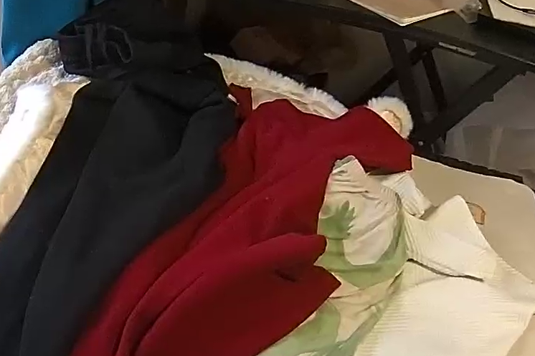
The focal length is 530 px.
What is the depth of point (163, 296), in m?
0.55
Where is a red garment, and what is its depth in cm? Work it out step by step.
Position in the image: (232, 278)
Opposite edges: (160, 236), (300, 323)
Apparent size = √((300 − 160)² + (323 − 236)²) = 165 px
Real size ≈ 18.3 cm
Distance from the camera = focal length × real size ÷ apparent size = 530 × 18.3 ÷ 165 = 58.8 cm
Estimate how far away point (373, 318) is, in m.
0.60
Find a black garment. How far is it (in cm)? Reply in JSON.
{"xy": [132, 162], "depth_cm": 68.0}
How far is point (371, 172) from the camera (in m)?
0.71
